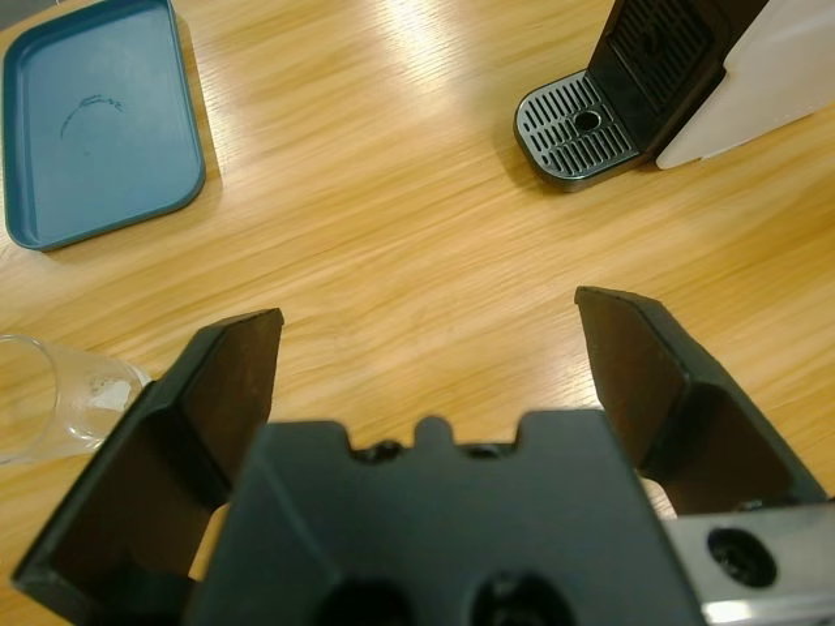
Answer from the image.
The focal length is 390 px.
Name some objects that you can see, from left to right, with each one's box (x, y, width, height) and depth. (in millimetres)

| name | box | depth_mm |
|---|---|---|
| clear glass cup | [0, 335, 150, 129] | 222 |
| blue tray | [3, 0, 202, 249] | 329 |
| black white coffee machine | [515, 0, 320, 190] | 242 |

